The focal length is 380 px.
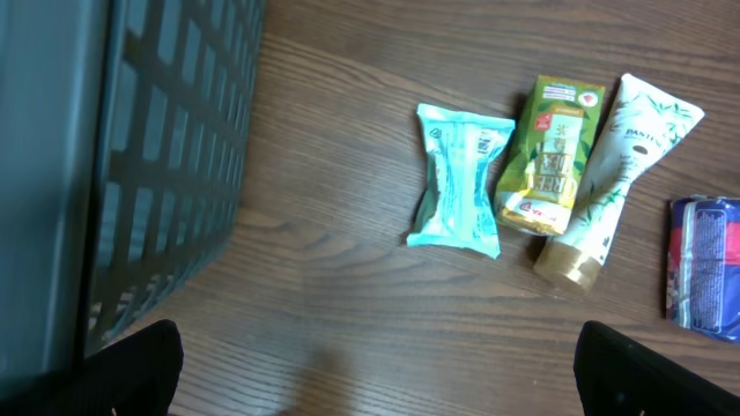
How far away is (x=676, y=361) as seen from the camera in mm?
368

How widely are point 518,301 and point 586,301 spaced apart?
0.226 ft

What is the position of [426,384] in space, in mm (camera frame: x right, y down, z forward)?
(51, 166, 353)

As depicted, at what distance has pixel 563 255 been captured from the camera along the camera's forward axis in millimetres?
312

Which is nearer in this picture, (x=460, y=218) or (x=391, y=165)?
(x=460, y=218)

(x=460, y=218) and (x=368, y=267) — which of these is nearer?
(x=460, y=218)

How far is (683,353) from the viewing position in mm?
368

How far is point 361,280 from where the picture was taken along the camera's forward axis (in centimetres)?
35.1

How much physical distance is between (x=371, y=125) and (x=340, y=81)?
0.05 metres

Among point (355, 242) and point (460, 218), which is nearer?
point (460, 218)

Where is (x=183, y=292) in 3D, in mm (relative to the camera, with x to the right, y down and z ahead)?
(-173, 77, 343)

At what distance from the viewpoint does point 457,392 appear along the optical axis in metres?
0.35

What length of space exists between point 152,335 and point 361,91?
12.09 inches

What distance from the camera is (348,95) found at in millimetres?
353

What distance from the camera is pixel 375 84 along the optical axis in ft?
1.16

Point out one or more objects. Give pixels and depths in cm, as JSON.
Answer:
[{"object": "teal packet", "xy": [463, 179], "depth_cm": 32.5}]

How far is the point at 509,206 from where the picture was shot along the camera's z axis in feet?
1.04

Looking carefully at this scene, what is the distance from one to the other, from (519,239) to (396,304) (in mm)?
134
